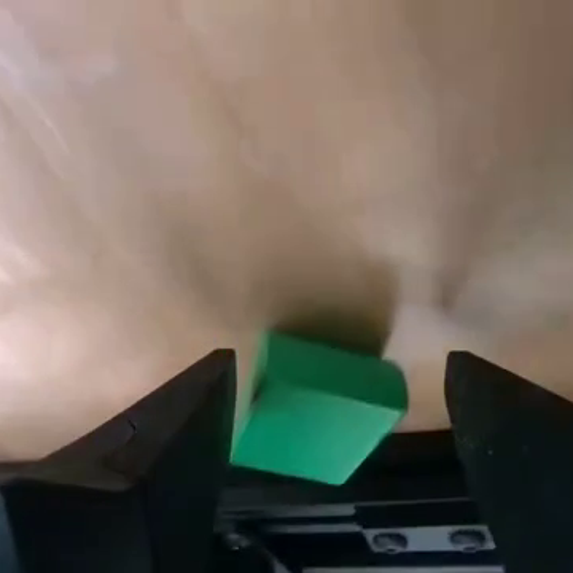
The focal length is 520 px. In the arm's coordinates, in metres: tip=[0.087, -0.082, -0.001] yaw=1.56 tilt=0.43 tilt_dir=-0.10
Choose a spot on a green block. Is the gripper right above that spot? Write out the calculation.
Green block: at (314, 405)
Going straight down, the gripper lands at: (341, 380)
Offset right in the image ≈ -0.006 m
Offset up in the image ≈ -0.001 m
Image right, in the arm's axes = (cos(yaw), sin(yaw)) = (cos(1.56), sin(1.56)) = (0.011, 1.000)
Image up, in the arm's axes = (-sin(yaw), cos(yaw)) = (-1.000, 0.011)
Move = offset right × image right + offset up × image up = -0.006 × (0.011, 1.000) + (-0.001) × (-1.000, 0.011) = (0.001, -0.006) m
New position = tip + move = (0.087, -0.082) + (0.001, -0.006) = (0.088, -0.088) m
Length of the move = √(0.001² + (-0.006)²) = 0.006 m
Lined up (within 0.02 m)? 0.006 < 0.02, so yes
